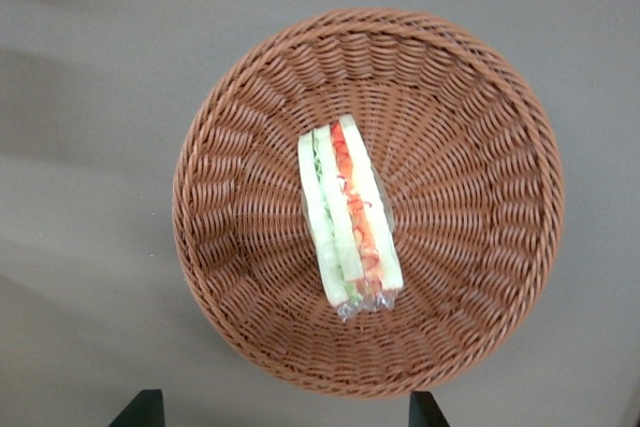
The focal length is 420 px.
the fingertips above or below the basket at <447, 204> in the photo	Below.
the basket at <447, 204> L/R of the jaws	Right.
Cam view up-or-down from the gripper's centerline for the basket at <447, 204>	Up.
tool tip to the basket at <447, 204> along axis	19.1 cm.
